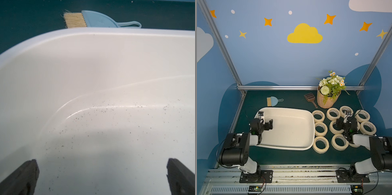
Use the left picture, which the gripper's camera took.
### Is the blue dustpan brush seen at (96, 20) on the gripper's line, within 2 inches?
No

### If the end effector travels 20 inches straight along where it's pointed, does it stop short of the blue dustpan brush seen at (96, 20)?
No

